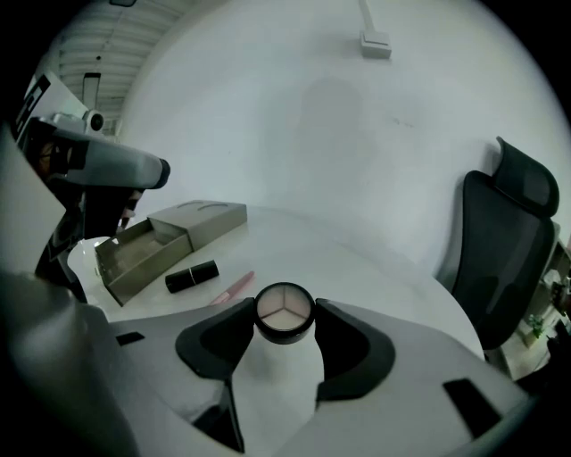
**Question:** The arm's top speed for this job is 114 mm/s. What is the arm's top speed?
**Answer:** 114 mm/s.

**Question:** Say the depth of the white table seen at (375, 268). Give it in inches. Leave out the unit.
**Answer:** 8.5

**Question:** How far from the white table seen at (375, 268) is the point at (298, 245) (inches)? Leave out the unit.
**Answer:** 6.1

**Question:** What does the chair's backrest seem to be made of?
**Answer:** It seems to be made of black mesh.

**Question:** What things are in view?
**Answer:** There is a gripper, a round item with three sections, a black cylinder, a pink slim item, an open grey-brown box, a white table, a black chair and another robot arm.

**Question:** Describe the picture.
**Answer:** A gripper holds a small round black item with a three-part top over a white table, with an open box and a few small items nearby and a black chair to the right.

